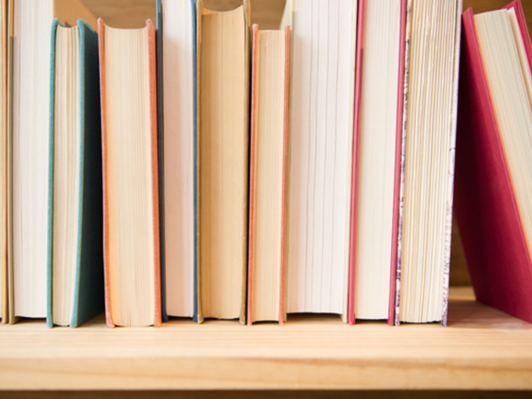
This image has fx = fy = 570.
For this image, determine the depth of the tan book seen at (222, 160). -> Depth: 369 mm.
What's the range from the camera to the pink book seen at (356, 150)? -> About 365 mm.
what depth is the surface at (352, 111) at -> 367 mm from the camera.
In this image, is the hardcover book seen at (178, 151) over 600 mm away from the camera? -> no
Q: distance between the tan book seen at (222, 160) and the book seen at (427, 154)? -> approx 131 mm
